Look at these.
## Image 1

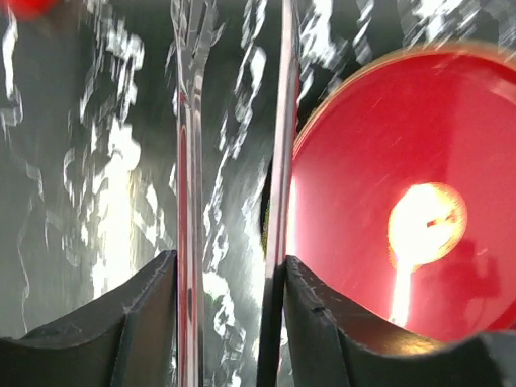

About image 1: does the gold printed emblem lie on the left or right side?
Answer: right
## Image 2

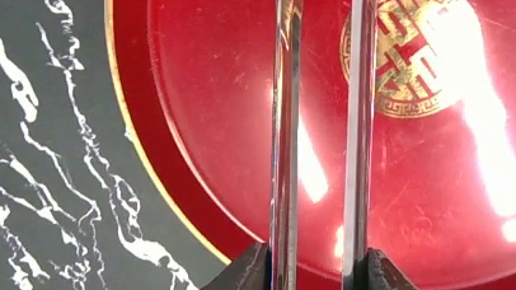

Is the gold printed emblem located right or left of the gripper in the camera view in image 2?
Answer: right
